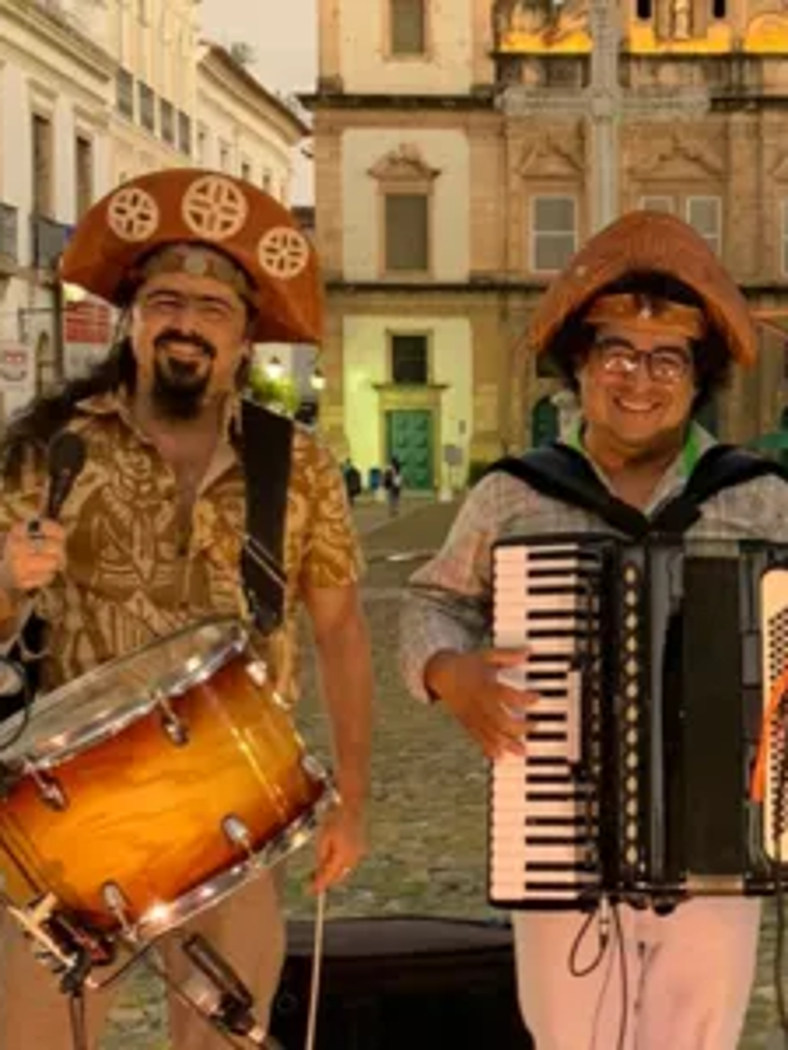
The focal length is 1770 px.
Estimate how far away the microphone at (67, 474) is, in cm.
293.8
